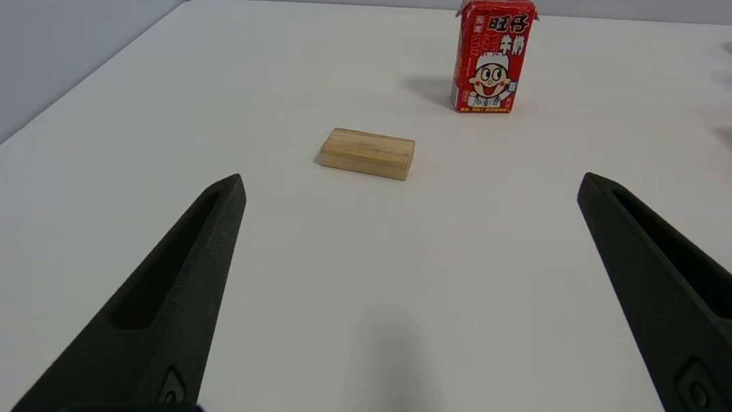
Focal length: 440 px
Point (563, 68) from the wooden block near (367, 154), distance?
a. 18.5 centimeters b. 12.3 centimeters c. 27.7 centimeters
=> c
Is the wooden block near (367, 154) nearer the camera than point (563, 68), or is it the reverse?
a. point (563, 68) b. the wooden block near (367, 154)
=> b
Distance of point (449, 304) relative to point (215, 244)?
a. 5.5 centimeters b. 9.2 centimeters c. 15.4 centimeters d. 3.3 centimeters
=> c
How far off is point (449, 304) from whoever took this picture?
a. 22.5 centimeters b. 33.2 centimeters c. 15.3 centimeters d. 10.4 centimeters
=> a
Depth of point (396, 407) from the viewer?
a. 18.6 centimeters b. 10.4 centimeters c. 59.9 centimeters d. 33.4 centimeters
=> a
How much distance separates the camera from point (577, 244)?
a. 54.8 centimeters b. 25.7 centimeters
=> b
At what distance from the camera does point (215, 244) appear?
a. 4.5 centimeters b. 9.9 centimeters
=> b
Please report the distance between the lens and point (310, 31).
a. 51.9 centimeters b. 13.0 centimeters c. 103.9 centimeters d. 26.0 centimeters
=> a
